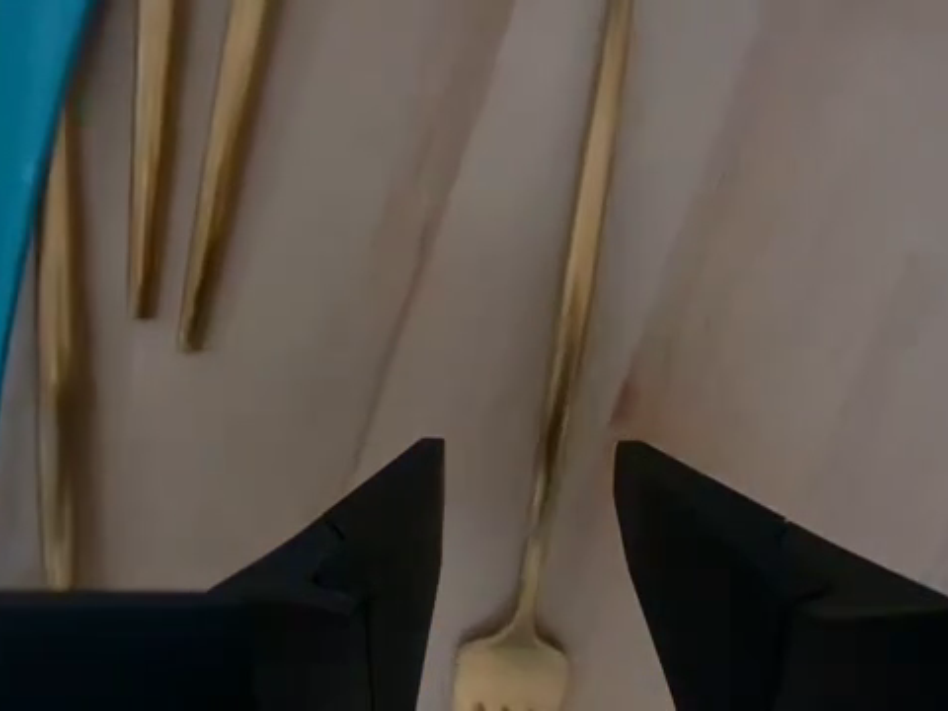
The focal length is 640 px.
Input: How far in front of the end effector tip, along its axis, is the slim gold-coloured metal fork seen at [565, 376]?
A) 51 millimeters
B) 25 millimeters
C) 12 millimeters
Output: B
